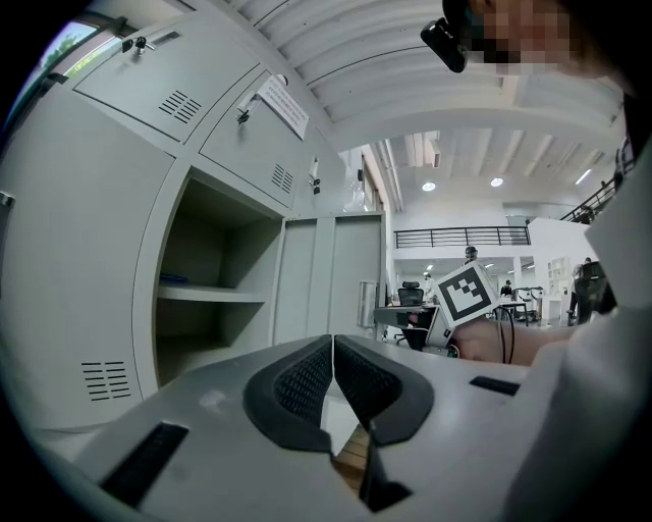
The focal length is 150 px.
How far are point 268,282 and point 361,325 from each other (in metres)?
0.260

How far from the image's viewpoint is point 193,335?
0.453 meters

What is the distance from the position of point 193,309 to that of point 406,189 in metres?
6.994

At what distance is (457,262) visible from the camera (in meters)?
4.920

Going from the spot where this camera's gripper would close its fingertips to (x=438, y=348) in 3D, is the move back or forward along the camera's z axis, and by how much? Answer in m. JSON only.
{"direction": "forward", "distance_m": 0.053}

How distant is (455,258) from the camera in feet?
16.184

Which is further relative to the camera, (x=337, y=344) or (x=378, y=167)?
(x=378, y=167)

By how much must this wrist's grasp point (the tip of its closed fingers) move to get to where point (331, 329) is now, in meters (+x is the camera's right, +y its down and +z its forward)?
(-0.002, 0.095, 0.206)

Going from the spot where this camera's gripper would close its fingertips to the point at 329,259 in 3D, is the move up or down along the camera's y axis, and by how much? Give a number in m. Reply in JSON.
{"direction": "up", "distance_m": 0.057}

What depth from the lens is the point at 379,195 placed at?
5.549m

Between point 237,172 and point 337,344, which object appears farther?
point 237,172

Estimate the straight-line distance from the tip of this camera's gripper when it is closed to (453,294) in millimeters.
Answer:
156

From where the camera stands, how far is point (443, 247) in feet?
17.209

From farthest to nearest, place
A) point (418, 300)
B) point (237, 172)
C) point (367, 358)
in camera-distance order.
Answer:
point (418, 300) → point (237, 172) → point (367, 358)

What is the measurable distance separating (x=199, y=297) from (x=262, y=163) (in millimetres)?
327

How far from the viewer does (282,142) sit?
36.8 centimetres

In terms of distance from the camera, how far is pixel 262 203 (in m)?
0.328

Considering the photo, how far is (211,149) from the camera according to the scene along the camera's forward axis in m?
0.211

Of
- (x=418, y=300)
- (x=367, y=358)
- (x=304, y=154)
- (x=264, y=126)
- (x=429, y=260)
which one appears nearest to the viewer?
(x=367, y=358)

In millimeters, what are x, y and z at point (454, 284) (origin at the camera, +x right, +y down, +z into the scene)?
(159, 30, 162)

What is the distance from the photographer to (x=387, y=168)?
4.464 meters

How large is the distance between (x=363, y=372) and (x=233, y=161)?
0.387 m

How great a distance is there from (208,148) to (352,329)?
1.507ft

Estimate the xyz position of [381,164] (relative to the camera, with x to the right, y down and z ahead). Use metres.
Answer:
(1.644, -3.009, 4.218)

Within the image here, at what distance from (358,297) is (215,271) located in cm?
58.1

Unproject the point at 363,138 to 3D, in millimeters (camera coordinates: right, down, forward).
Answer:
(346, -1237, 1292)

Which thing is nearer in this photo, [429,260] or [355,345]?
[355,345]
